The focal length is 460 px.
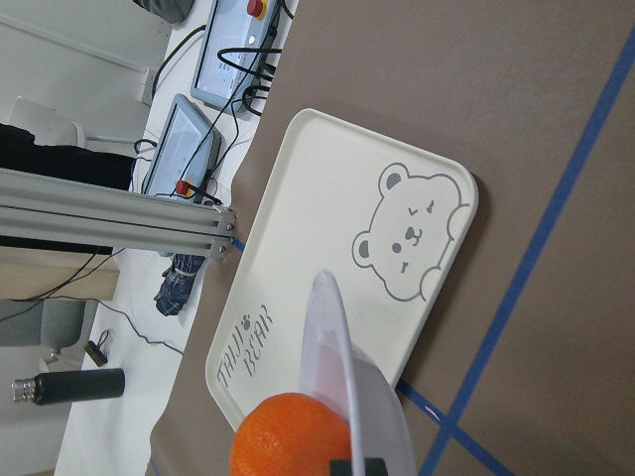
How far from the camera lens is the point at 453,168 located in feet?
1.211

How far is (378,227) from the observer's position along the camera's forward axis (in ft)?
1.401

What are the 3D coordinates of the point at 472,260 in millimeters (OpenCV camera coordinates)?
(119, 18, 355)

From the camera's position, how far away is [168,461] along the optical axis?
0.673 metres

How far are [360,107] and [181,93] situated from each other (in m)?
0.710

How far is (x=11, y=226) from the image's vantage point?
17.87 inches

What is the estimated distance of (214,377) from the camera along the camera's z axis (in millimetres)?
603

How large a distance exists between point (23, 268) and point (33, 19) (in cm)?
138.7

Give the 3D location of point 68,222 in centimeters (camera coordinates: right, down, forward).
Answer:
(-26.6, -1.5, 48.8)

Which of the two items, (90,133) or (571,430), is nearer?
(571,430)

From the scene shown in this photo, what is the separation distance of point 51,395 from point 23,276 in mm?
289

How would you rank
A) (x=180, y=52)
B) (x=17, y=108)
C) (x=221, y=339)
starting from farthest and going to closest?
1. (x=17, y=108)
2. (x=180, y=52)
3. (x=221, y=339)

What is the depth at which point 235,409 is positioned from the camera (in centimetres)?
55.9

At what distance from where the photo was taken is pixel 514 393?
320 mm

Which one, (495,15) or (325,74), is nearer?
(495,15)

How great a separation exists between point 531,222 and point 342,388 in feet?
0.637

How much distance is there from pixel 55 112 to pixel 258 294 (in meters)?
1.931

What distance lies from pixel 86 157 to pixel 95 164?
0.103ft

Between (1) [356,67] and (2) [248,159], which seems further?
(2) [248,159]

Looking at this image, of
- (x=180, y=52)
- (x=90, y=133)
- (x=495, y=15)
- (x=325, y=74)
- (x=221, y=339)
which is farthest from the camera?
(x=90, y=133)

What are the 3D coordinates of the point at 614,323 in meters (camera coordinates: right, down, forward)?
(0.181, 0.054, 0.280)

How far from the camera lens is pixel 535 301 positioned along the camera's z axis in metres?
0.317

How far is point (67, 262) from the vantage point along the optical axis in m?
1.155
